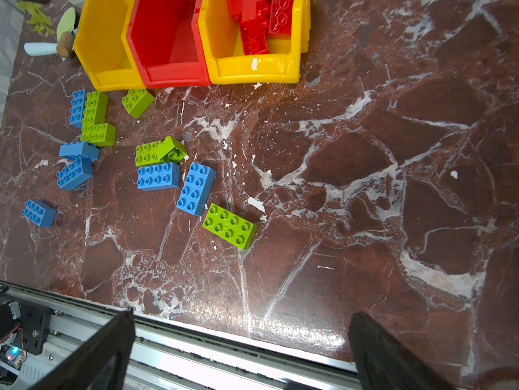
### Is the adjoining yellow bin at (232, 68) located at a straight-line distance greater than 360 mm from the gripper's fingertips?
no

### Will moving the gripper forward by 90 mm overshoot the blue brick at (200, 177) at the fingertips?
no

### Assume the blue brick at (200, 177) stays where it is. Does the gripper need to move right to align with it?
no

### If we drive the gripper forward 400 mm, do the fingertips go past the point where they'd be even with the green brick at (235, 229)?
yes

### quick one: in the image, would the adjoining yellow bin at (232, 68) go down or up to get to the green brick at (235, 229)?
down

